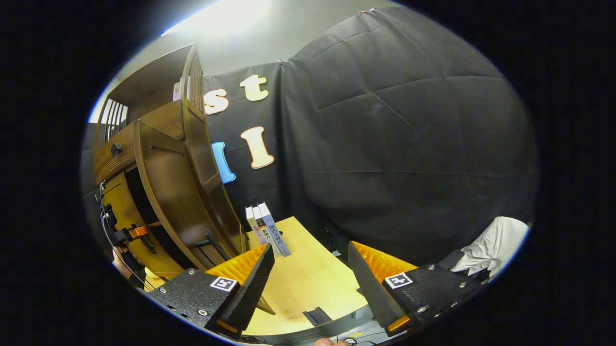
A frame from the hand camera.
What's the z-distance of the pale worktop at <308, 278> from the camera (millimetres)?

About 408 millimetres.

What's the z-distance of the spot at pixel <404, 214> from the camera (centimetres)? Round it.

About 49 centimetres.

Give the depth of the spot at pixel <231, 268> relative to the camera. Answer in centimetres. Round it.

About 8 centimetres.

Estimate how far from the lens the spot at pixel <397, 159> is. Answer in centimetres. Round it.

About 46 centimetres.

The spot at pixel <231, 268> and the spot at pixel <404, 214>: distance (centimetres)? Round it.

About 59 centimetres.

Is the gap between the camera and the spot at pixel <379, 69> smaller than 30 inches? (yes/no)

Yes.

